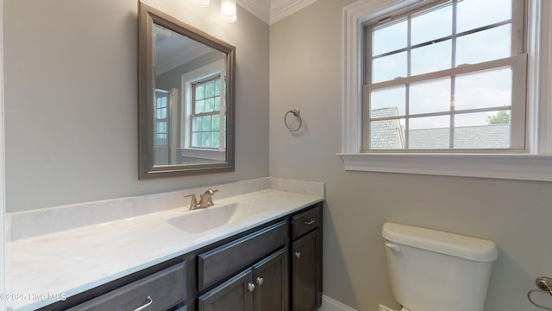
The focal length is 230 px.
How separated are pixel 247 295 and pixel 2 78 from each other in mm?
1049

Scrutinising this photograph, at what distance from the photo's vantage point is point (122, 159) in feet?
3.70

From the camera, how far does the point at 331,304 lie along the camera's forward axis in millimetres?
1599

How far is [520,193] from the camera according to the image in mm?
1036

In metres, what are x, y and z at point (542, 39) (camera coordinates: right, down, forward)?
(1.15, -0.50, 0.98)

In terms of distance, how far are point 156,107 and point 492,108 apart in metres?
1.74

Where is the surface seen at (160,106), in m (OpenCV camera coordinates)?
(-0.64, -0.27, 1.25)

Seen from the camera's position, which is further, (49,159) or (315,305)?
(315,305)

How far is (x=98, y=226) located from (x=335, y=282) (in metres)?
1.46

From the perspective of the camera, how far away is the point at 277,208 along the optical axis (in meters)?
1.33

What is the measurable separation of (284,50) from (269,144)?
0.78m

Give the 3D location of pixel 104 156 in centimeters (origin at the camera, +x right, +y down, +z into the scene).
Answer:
(-81, 1, 107)

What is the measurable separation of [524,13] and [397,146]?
822 millimetres

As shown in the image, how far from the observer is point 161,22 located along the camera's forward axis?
1.23 metres

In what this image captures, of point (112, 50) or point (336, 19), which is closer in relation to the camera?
point (112, 50)

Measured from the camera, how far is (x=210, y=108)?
153cm

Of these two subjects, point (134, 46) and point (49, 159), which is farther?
point (134, 46)

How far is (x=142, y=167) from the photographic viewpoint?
46.1 inches

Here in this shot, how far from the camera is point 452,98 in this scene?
4.08 feet

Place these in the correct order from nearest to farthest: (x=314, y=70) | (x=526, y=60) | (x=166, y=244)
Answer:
(x=166, y=244), (x=526, y=60), (x=314, y=70)

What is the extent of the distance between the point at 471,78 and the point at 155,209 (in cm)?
182

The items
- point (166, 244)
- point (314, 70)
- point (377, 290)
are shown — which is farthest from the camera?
point (314, 70)

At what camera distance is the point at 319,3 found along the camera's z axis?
5.41ft
